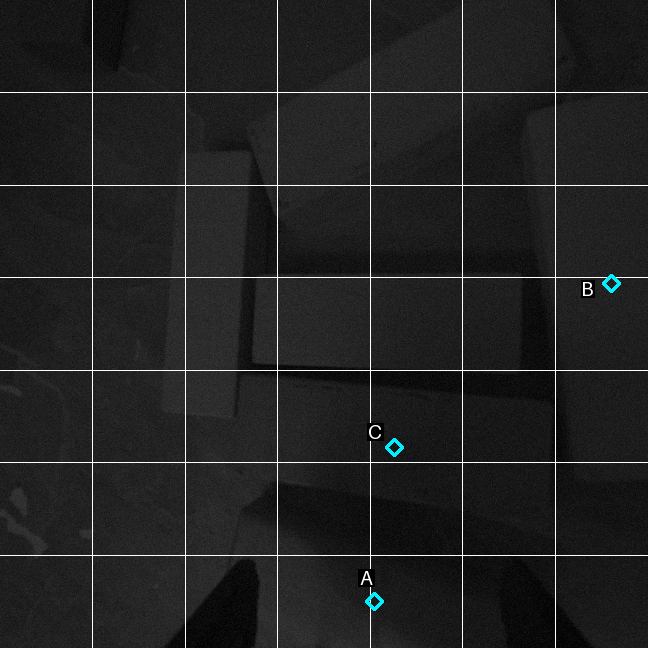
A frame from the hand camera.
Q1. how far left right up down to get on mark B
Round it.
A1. Right 6 centimeters, up 6 centimeters.

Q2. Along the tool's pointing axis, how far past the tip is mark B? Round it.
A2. 4 centimeters.

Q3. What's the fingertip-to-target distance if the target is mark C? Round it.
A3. 3 centimeters.

